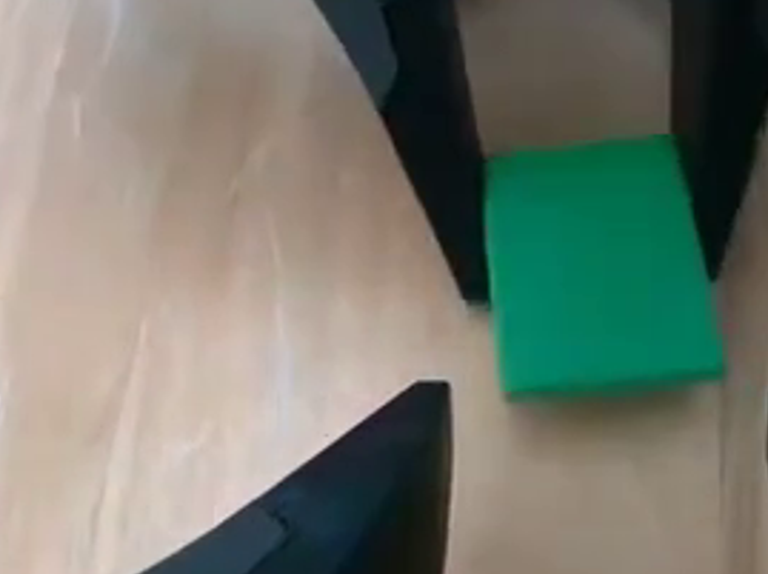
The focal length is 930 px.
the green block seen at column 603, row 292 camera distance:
0.13 m.
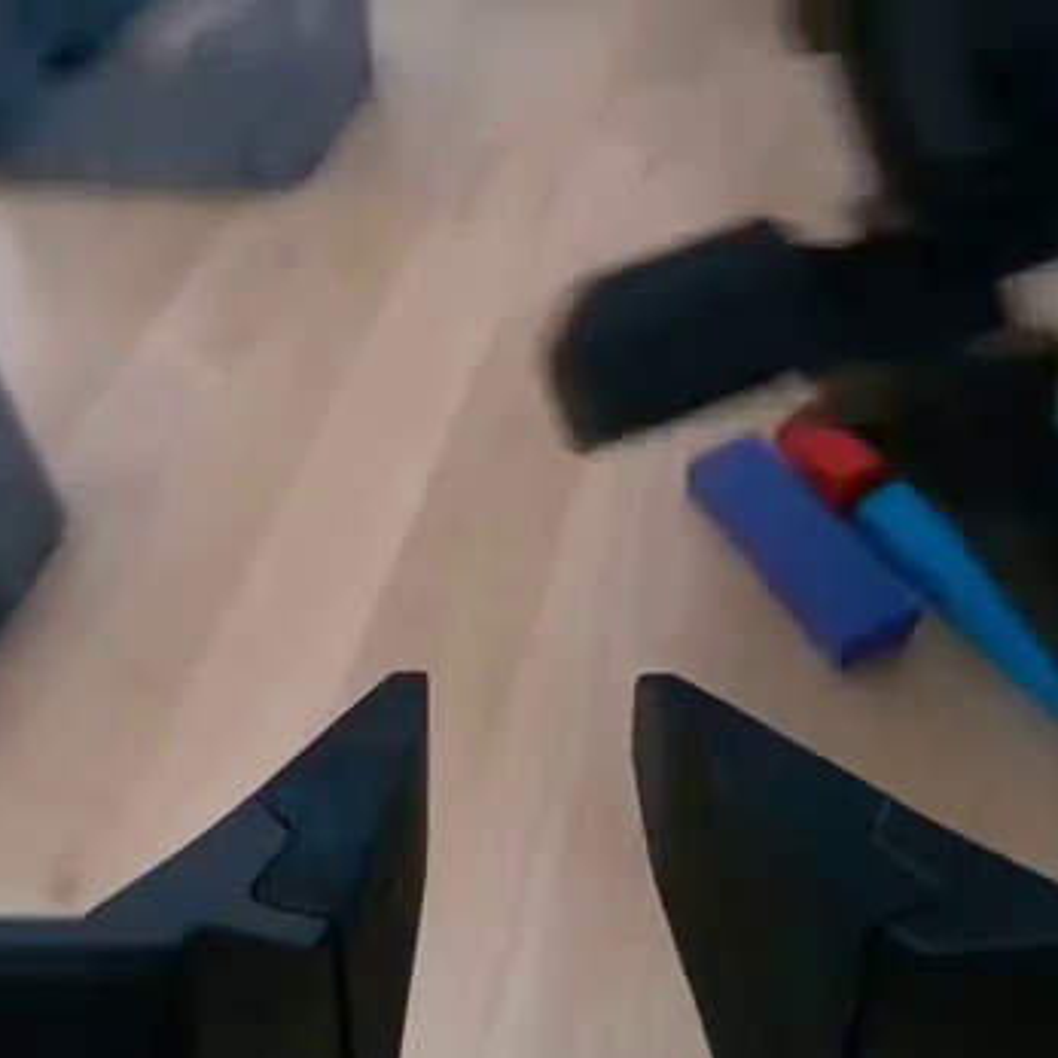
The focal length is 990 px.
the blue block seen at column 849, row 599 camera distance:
0.26 m.
